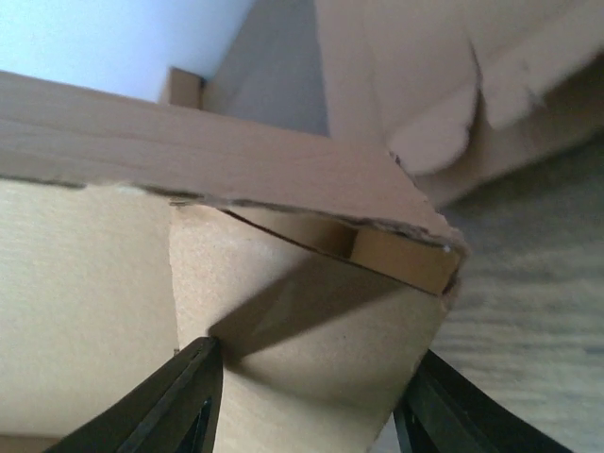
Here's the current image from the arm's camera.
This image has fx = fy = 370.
Say the depth of the spot at pixel (176, 79).
A. 1045 mm B. 586 mm
B. 586 mm
how far away is the spot at pixel (370, 73) from the spot at pixel (322, 46)
A. 206 mm B. 76 mm C. 125 mm
B. 76 mm
I'd like to know the distance between the spot at pixel (209, 256) and the spot at pixel (230, 104).
A. 749 mm B. 430 mm
B. 430 mm
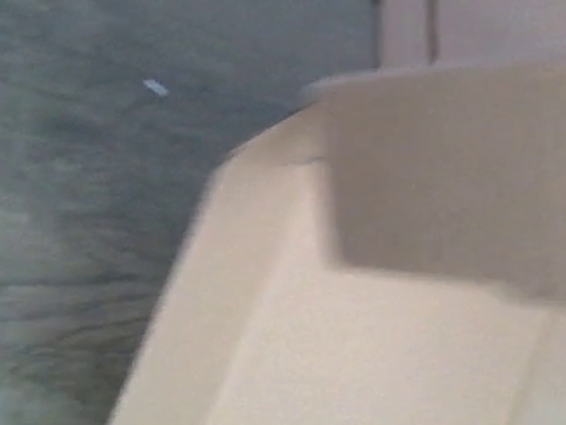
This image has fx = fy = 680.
Say the depth of the spot at pixel (89, 87).
A. 804 mm B. 419 mm
B. 419 mm
how far away is the spot at pixel (89, 87) from the spot at pixel (141, 389)
A. 218 mm B. 642 mm C. 375 mm
A. 218 mm
I'd like to know the distance between the spot at pixel (35, 107) and the spot at pixel (122, 283).
A. 115 mm B. 61 mm C. 217 mm D. 408 mm
A. 115 mm
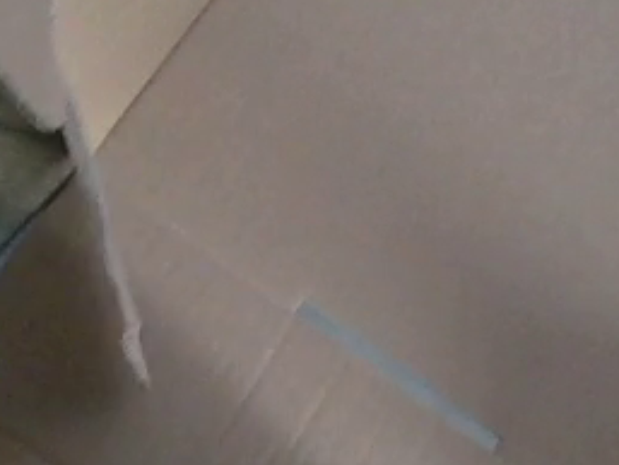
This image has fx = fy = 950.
Say the depth of the spot at pixel (1, 121).
A. 195 mm B. 92 mm C. 43 mm
A. 195 mm
how far away is the spot at pixel (114, 107) from the spot at pixel (586, 461)
A. 481 mm B. 136 mm C. 72 mm D. 255 mm
B. 136 mm
I'd like to know the distance between the spot at pixel (10, 165) and the spot at pixel (124, 340).
A. 25 mm B. 45 mm C. 147 mm D. 81 mm
B. 45 mm
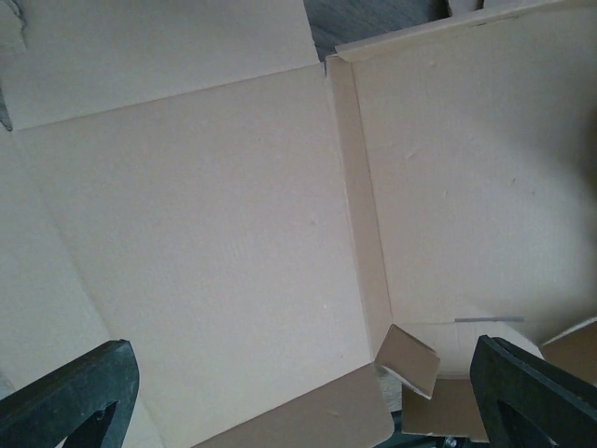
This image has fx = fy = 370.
Say the depth of the spot at pixel (321, 363).
A. 669 mm B. 1327 mm C. 338 mm D. 2630 mm
C. 338 mm
how far away is the spot at pixel (304, 140) from the spot at pixel (218, 213)
A. 86 mm B. 176 mm
A. 86 mm
I'd like to know the distance between the spot at pixel (321, 363) and the spot at pixel (75, 231).
A. 427 mm B. 232 mm
B. 232 mm
